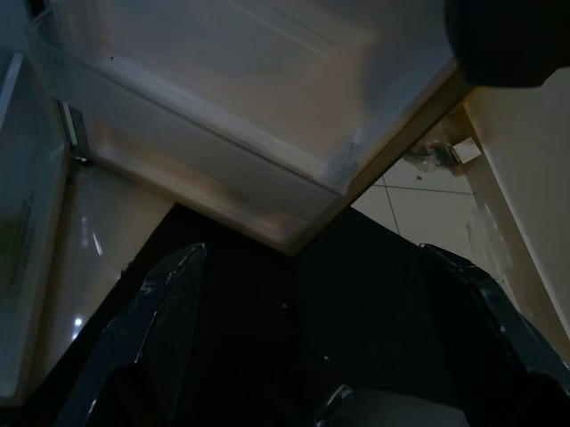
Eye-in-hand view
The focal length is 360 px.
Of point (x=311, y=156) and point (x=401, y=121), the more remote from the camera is point (x=311, y=156).
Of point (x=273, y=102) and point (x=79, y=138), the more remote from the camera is point (x=79, y=138).
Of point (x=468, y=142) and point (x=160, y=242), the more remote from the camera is point (x=468, y=142).
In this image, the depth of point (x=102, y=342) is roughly 6.9 cm.
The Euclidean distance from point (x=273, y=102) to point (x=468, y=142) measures 84.1 cm.
